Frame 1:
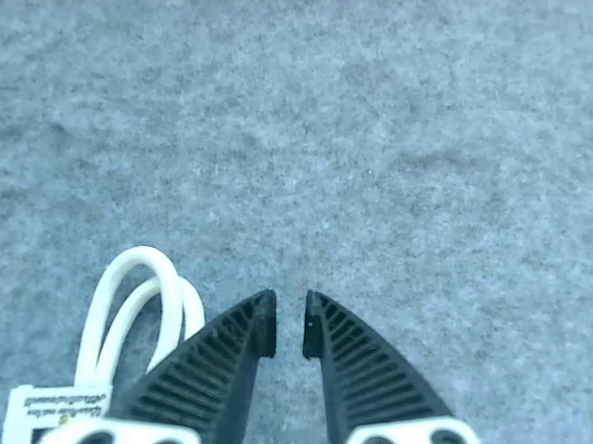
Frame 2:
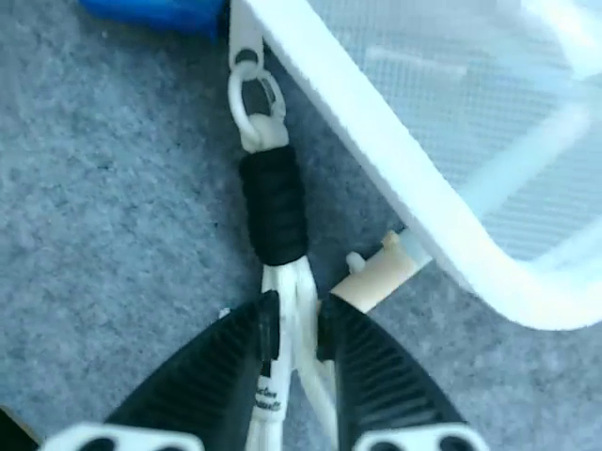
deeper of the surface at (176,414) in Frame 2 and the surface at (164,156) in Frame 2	surface at (164,156) in Frame 2
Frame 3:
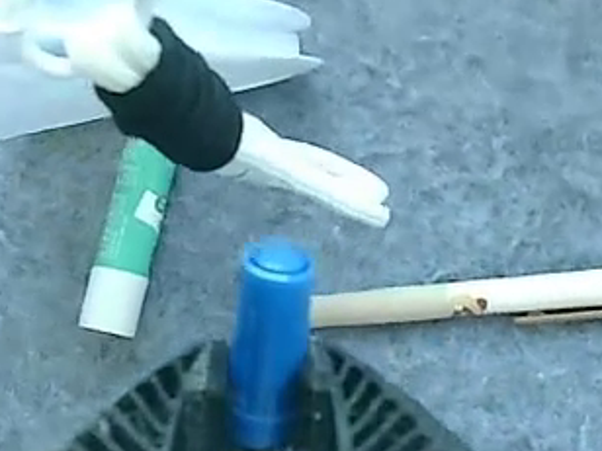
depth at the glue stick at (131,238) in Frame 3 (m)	0.311
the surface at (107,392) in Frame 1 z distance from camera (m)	0.130
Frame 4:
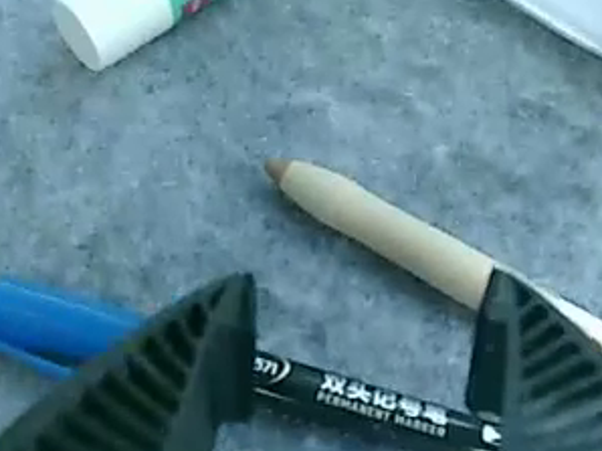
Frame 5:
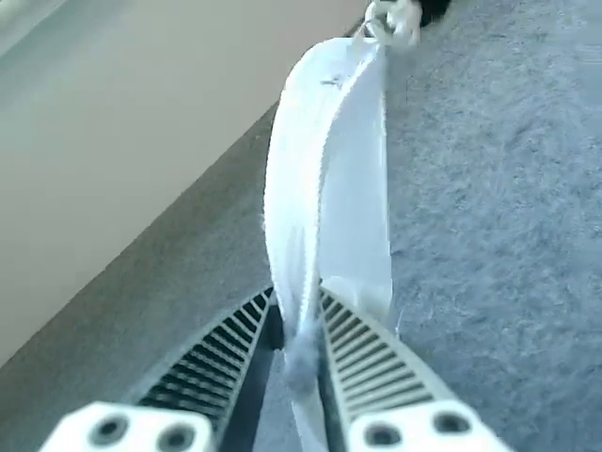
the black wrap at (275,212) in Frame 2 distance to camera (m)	0.123
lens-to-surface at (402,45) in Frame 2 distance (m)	0.121
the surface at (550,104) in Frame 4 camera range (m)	0.221
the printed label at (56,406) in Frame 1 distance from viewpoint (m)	0.128
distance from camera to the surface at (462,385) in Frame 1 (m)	0.136
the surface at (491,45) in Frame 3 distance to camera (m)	0.299
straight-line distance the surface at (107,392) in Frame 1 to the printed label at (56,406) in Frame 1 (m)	0.016
